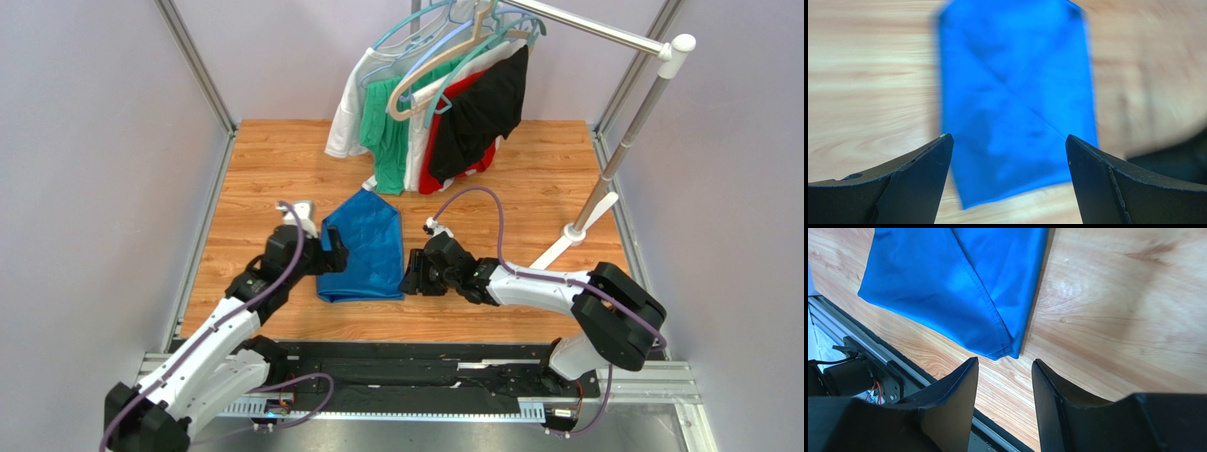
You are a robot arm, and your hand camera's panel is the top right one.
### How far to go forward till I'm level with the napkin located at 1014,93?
About 0.118 metres.

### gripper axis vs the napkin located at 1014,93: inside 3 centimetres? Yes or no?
No.

